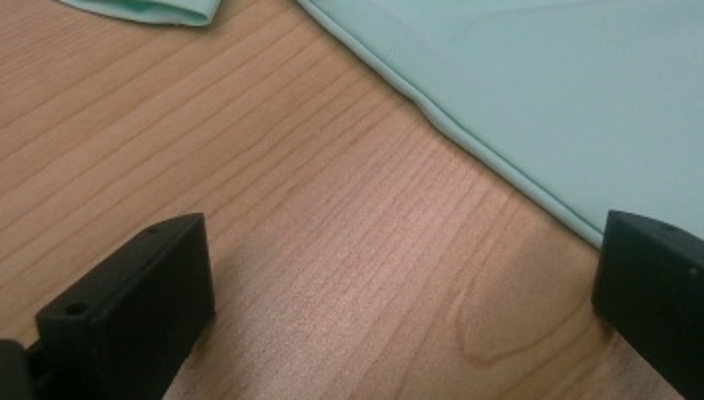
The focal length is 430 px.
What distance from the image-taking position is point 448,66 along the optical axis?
133 millimetres

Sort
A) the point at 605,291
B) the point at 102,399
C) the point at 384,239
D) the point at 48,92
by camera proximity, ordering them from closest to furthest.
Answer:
the point at 102,399 < the point at 605,291 < the point at 384,239 < the point at 48,92

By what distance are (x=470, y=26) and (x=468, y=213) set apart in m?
0.068

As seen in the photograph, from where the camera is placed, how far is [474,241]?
108mm

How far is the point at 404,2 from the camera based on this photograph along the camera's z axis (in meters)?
0.147

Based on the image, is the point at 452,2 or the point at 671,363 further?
the point at 452,2

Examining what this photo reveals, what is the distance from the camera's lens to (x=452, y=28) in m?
0.141

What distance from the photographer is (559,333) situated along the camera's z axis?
0.319 feet

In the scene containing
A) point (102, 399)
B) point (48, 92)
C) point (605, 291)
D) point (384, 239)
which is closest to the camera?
point (102, 399)

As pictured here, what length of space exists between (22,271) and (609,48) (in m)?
0.179

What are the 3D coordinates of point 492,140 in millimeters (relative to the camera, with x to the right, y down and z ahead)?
(39, -17, 120)

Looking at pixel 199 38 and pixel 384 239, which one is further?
pixel 199 38

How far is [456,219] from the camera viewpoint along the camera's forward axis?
0.362 feet

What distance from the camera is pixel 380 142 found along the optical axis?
0.122 metres

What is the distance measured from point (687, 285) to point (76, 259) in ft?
0.420

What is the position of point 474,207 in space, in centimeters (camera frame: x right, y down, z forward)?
(3.2, 0.2, 11.2)

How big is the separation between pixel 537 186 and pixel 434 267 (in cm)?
3.7

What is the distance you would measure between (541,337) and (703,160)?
0.235ft

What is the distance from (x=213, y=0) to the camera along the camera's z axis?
146 millimetres

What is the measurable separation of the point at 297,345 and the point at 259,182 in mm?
44

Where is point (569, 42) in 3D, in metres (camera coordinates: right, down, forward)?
(0.070, -0.051, 0.138)

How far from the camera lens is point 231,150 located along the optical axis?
4.80 inches

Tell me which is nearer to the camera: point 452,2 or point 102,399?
point 102,399
